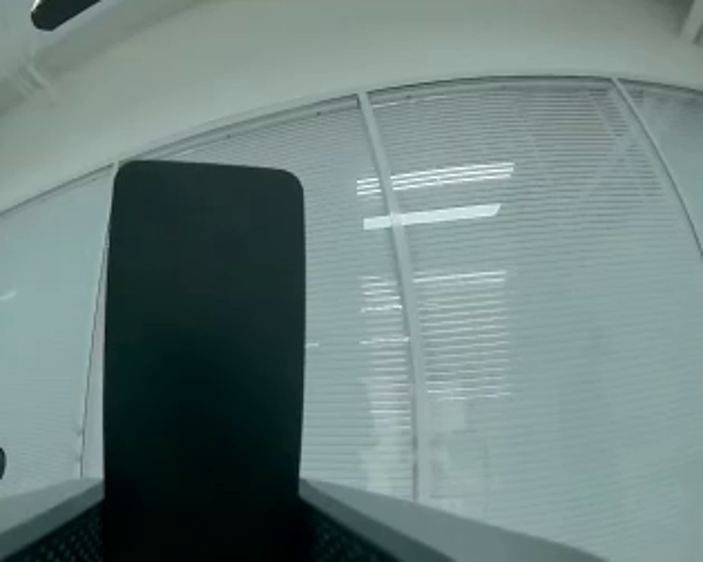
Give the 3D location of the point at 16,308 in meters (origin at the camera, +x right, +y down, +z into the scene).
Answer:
(-1.447, 0.084, 0.995)

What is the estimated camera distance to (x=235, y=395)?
0.085m

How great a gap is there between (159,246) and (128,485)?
6.9cm

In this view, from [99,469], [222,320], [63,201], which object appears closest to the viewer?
[222,320]

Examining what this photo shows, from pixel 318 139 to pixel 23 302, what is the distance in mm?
1441

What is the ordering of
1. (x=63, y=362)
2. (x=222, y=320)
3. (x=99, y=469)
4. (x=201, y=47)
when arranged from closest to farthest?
1. (x=222, y=320)
2. (x=99, y=469)
3. (x=63, y=362)
4. (x=201, y=47)

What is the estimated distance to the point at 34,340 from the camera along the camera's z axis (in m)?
0.939

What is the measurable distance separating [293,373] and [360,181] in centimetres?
111.0

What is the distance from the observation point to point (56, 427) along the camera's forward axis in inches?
32.03

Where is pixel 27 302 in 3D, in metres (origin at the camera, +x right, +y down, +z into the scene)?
(-1.367, 0.054, 1.005)

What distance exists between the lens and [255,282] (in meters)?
0.093

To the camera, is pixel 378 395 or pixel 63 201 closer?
pixel 378 395

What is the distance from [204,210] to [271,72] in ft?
5.191

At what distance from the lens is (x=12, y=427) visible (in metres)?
0.797

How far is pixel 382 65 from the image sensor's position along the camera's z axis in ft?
4.372

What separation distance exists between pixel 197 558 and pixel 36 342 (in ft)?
4.850

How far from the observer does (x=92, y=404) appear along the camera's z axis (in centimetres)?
85.4

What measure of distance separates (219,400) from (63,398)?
4.252ft

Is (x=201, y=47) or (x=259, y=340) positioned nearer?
(x=259, y=340)

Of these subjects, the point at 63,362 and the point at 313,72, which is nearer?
the point at 63,362

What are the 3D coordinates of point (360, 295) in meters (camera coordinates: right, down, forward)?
(0.026, 0.041, 1.002)

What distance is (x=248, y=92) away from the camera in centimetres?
133.1

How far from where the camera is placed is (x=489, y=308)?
970mm
